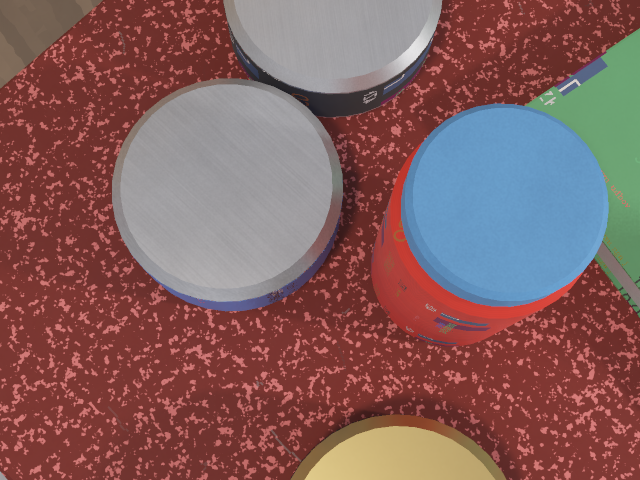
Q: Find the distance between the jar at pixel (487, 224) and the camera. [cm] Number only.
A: 24.3
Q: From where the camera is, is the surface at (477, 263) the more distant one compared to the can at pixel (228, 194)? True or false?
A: False.
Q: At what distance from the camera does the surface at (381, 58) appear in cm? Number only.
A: 33.6
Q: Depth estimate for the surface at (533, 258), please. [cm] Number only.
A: 24.1
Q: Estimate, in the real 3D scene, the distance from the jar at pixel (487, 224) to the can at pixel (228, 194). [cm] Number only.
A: 11.4
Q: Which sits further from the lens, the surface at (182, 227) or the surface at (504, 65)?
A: surface at (504, 65)
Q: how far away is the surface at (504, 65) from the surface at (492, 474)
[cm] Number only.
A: 16.8
